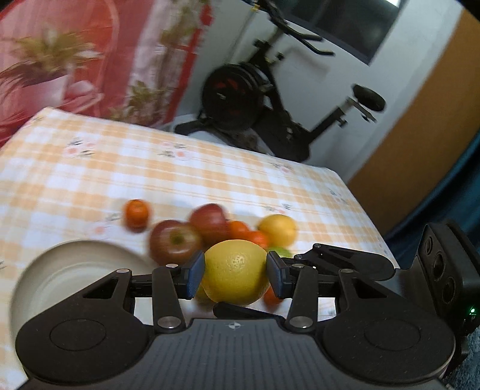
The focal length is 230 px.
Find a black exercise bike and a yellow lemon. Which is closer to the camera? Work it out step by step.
Black exercise bike: at (261, 99), depth ≈ 123.1 cm
Yellow lemon: at (235, 271), depth ≈ 14.5 cm
Compare the depths: 14.5 < 123.1
Answer: yellow lemon
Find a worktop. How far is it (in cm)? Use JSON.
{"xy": [210, 180], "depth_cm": 40.9}
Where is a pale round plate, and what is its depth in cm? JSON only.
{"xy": [60, 270], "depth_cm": 18.0}
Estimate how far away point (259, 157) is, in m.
0.548
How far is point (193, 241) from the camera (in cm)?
24.0
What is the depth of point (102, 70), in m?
0.474
